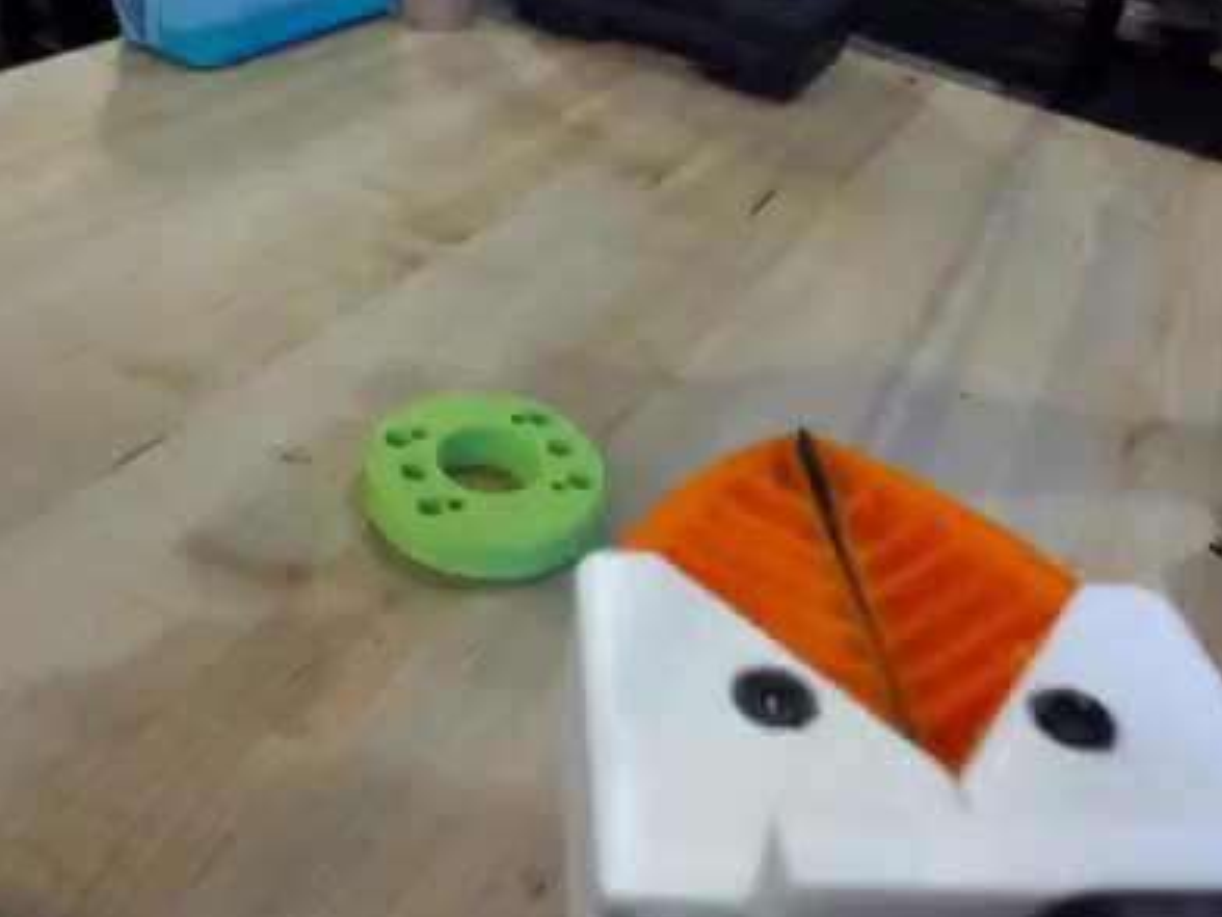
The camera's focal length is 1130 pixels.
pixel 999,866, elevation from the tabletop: 0.226 m
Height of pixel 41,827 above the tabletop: 0.000 m
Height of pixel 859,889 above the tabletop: 0.225 m
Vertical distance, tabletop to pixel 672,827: 0.216 m
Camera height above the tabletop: 0.285 m
